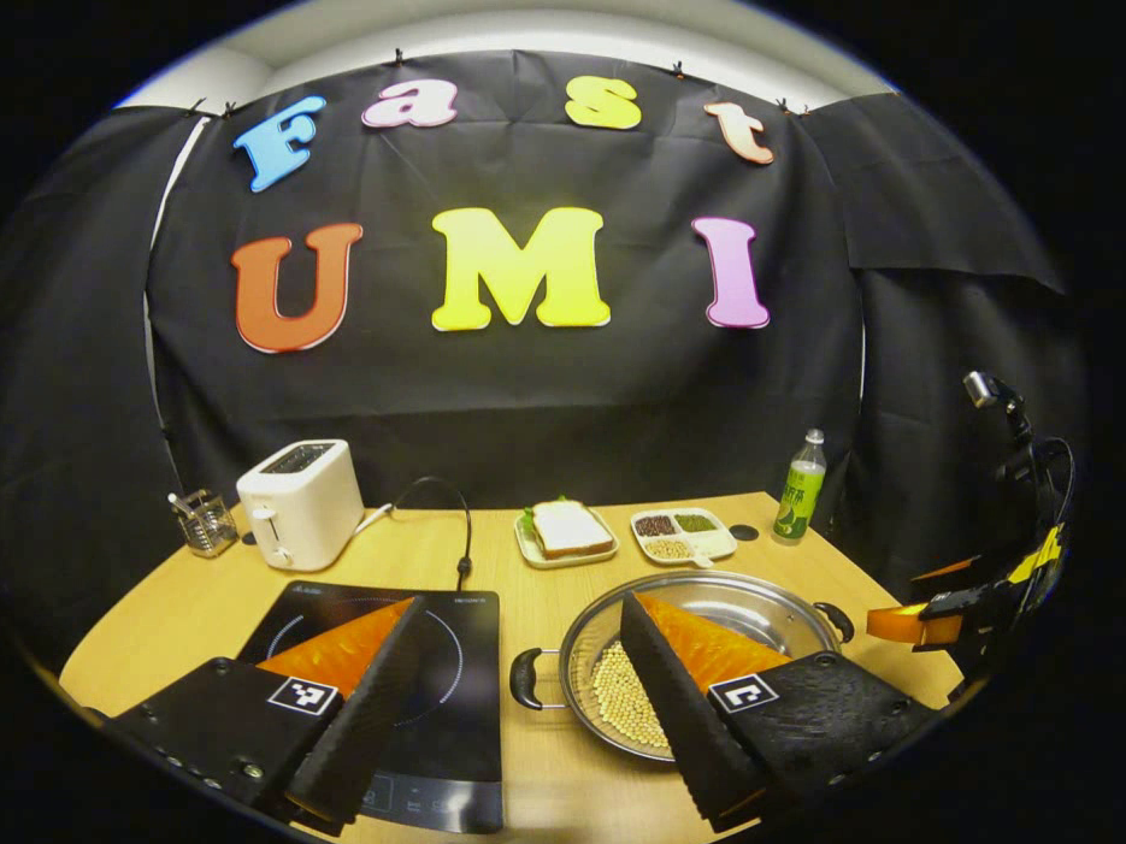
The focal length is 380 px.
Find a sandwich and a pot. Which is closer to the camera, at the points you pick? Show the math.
Sandwich: pixel (569, 533), depth ≈ 52.8 cm
Pot: pixel (735, 600), depth ≈ 31.9 cm
Depths: 31.9 < 52.8
Closer to the camera: pot
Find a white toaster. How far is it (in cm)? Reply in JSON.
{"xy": [301, 497], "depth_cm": 43.1}
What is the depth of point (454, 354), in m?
0.686
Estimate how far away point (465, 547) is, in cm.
55.2
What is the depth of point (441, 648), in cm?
29.9
